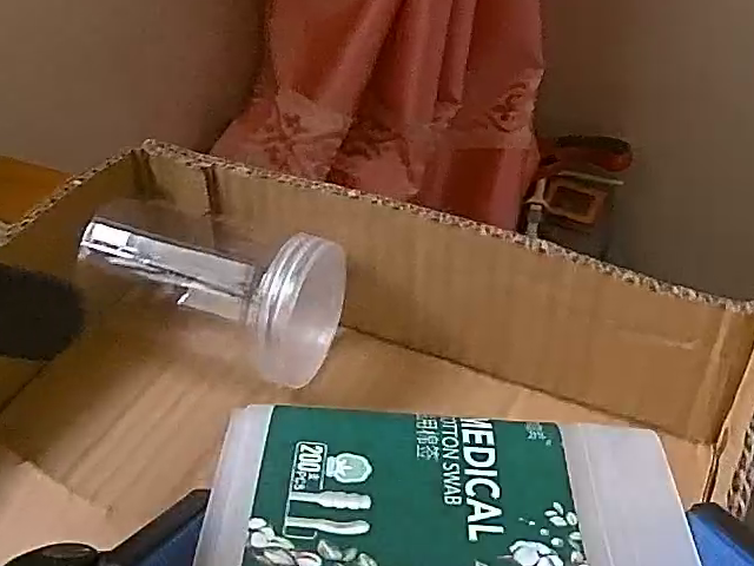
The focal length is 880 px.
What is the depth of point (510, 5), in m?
0.75
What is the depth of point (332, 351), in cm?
33.1
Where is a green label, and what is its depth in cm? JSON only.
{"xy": [392, 527], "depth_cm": 12.3}
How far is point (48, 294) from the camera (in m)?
0.16
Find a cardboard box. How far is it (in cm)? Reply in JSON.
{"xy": [458, 314], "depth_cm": 31.3}
